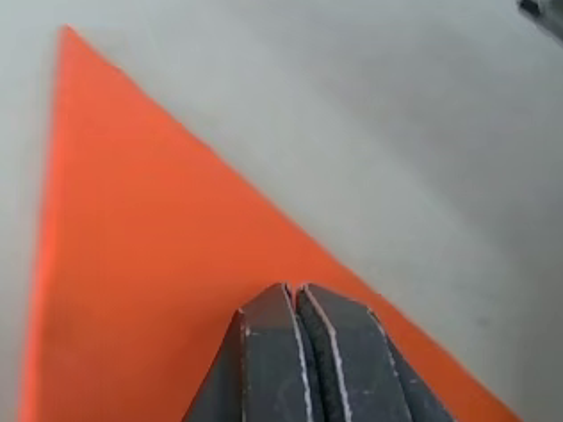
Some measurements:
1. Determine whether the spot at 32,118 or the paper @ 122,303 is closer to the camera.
That would be the paper @ 122,303.
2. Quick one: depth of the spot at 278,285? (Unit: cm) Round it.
It's roughly 9 centimeters from the lens.
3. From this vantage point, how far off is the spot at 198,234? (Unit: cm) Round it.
It's roughly 11 centimeters from the lens.
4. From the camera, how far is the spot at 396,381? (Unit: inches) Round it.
Somewhere near 3 inches.
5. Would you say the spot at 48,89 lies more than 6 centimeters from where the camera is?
Yes
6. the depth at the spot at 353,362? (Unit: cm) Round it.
Roughly 7 centimeters.
